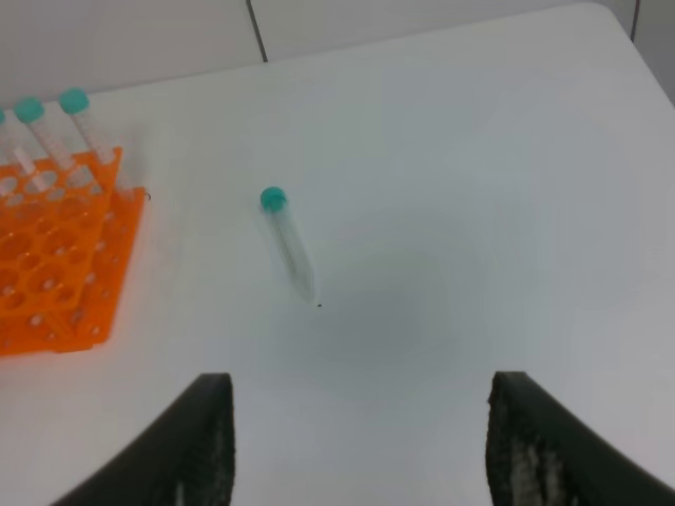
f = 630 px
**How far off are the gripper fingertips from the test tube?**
39.5cm

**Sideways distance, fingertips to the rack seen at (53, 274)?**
left: 21.0cm

